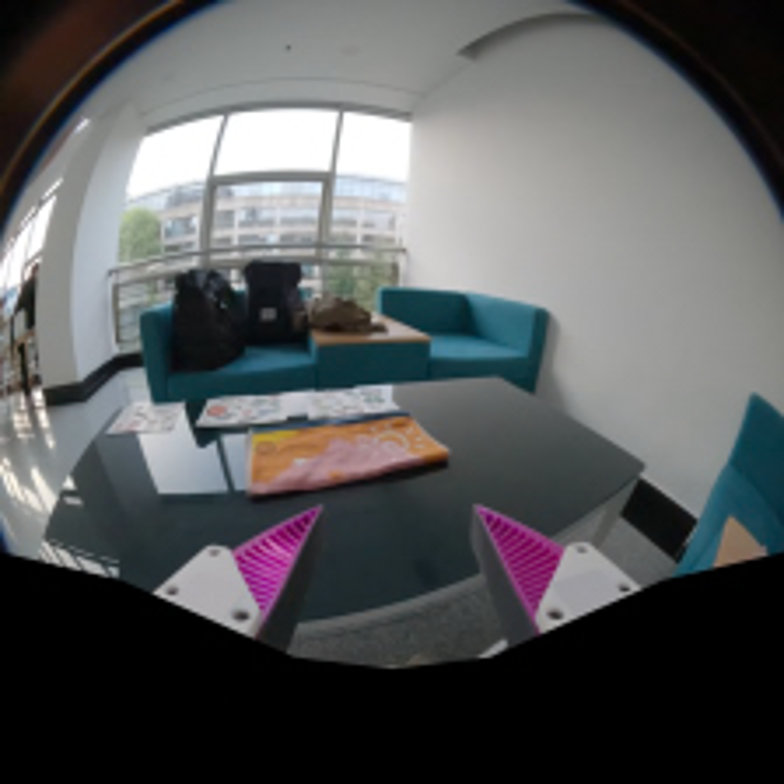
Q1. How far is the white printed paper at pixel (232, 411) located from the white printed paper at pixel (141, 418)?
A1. From the white printed paper at pixel (232, 411) to the white printed paper at pixel (141, 418) it is 26.6 centimeters.

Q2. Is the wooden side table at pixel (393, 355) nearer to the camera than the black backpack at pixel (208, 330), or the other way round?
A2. Of the two, the black backpack at pixel (208, 330) and the wooden side table at pixel (393, 355), the one nearest the camera is the black backpack.

